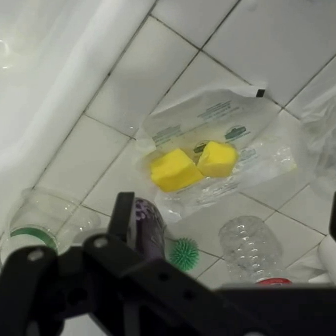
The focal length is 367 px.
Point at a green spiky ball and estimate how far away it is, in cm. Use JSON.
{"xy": [184, 254], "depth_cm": 46.1}
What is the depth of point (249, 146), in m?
0.390
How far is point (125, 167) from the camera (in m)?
0.390
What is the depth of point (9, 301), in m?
0.090
